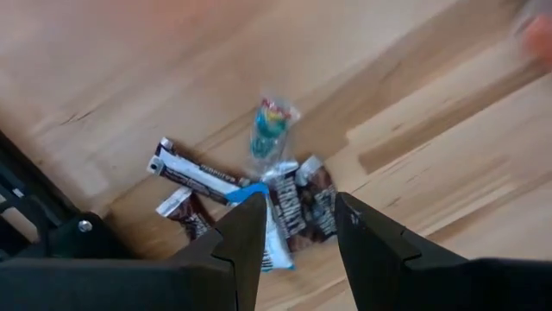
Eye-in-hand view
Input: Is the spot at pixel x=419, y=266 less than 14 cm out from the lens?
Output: yes
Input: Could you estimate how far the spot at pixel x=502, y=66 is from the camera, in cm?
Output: approximately 21.7 cm
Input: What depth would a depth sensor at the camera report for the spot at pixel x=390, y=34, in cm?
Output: approximately 20.4 cm
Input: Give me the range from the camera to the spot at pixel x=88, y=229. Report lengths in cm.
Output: approximately 21.2 cm
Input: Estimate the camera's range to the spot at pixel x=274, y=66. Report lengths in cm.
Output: approximately 20.6 cm
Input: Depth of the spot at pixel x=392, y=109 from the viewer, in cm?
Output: approximately 22.3 cm
